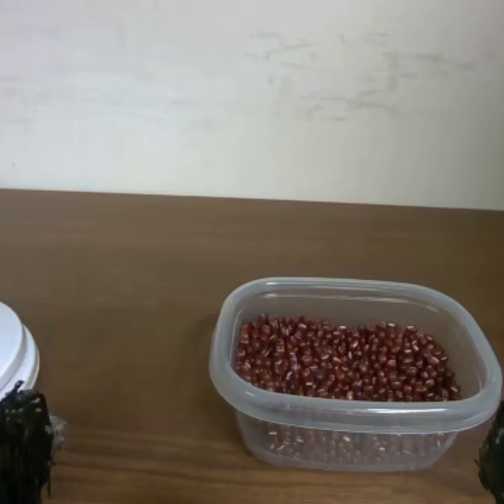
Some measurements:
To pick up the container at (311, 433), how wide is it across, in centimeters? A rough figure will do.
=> 16 cm
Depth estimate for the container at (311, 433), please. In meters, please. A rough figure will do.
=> 0.24 m
